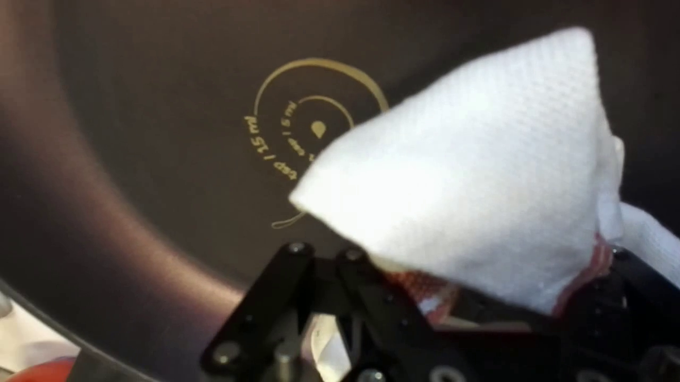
what depth is the dish cloth located at (x=467, y=159) at
(Unit: centimetres)
=> 11.0 cm
what depth is the spot at pixel (x=191, y=36) at
(Unit: centimetres)
=> 15.8 cm
what depth is the spot at pixel (x=362, y=112) at
(Unit: centimetres)
=> 16.3 cm
what depth is the spot at pixel (x=652, y=271) at
(Unit: centimetres)
=> 11.4 cm
what depth is the spot at pixel (x=530, y=202) at
(Unit: centimetres)
=> 10.8 cm
